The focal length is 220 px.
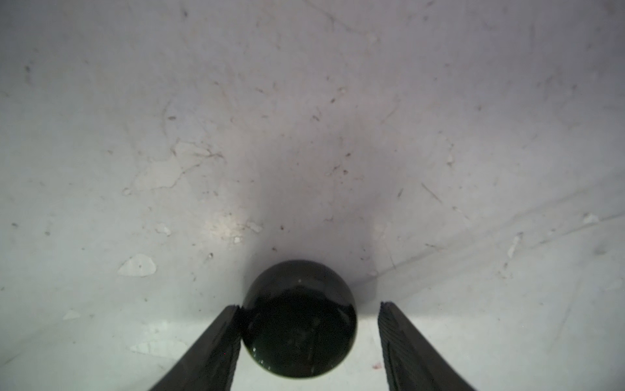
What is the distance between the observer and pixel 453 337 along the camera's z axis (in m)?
0.113

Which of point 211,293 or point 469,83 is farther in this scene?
point 211,293

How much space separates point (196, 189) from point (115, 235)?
0.140 ft

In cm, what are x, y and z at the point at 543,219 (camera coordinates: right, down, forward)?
(10.3, 1.2, 9.6)

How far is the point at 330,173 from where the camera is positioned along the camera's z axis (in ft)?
0.292

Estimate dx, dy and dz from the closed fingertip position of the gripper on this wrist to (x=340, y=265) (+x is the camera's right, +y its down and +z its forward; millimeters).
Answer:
(16, -18, 6)

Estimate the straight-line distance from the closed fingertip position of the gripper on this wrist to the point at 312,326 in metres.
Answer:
0.011

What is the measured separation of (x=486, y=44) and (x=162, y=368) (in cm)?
20.0

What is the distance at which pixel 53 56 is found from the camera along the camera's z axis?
0.252ft

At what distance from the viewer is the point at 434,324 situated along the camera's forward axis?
0.110m

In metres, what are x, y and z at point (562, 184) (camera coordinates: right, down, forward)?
(0.106, -0.002, 0.091)

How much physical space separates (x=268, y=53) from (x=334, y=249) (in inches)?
3.05

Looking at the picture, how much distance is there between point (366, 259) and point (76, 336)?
14.9cm

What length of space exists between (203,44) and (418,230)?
0.108 m

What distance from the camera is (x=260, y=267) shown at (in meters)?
0.100

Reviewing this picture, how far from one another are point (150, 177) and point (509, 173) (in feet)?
0.482

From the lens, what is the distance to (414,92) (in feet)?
0.267

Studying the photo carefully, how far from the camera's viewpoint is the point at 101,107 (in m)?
0.081

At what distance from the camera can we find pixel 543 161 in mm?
89

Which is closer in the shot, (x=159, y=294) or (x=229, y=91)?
(x=229, y=91)

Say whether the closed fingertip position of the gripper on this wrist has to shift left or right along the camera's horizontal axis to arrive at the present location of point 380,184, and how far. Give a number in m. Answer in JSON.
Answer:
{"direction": "right", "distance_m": 0.030}

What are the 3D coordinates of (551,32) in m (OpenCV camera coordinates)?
(0.085, -0.052, 0.077)

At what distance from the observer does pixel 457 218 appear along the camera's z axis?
0.311 feet

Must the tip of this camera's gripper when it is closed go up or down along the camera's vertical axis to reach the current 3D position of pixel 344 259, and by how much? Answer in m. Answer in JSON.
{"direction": "up", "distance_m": 0.021}

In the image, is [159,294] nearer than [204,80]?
No
